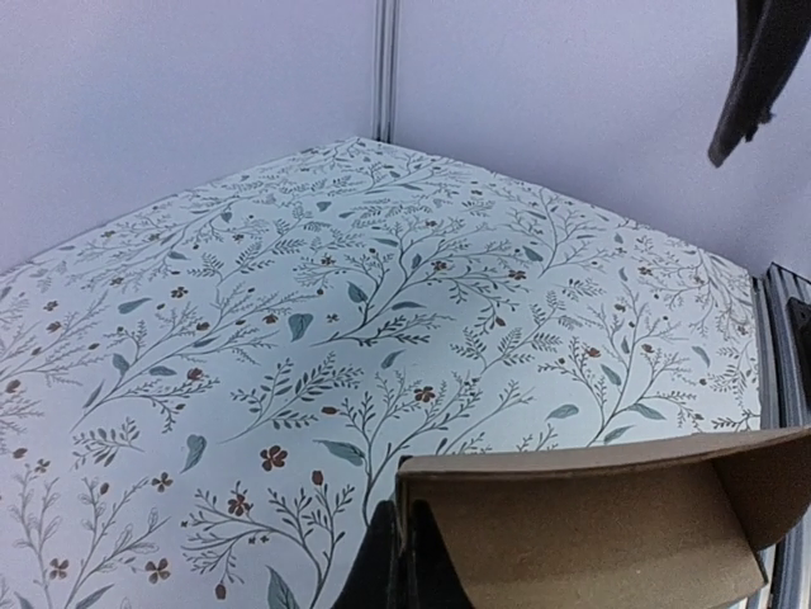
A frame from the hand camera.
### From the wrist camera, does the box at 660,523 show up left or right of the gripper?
Right.

